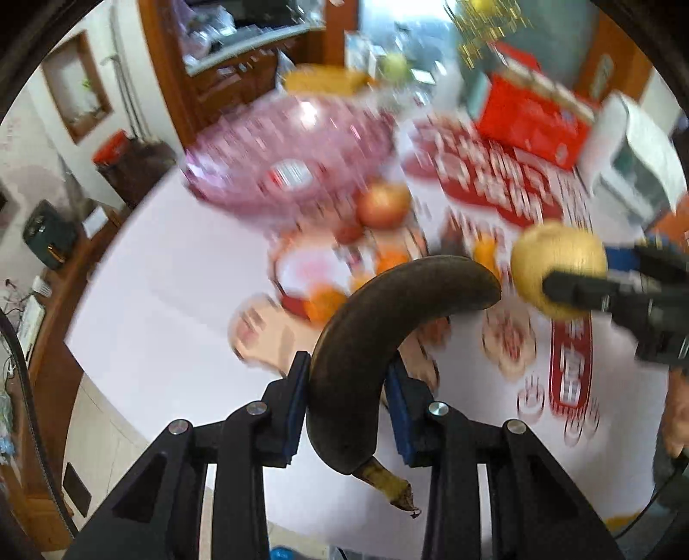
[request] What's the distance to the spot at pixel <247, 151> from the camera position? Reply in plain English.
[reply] The camera sees the spot at pixel <247, 151> at a depth of 13.7 in.
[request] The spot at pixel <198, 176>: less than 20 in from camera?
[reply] yes
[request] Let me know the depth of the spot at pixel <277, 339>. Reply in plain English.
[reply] The range from the camera to the spot at pixel <277, 339> is 9.7 in.
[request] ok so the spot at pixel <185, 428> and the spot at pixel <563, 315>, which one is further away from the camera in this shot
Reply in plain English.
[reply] In this photo, of the spot at pixel <185, 428> and the spot at pixel <563, 315>, the more distant one is the spot at pixel <563, 315>.
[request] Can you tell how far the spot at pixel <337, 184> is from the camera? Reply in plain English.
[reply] The range from the camera to the spot at pixel <337, 184> is 9.6 in.
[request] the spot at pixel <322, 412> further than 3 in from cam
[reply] yes
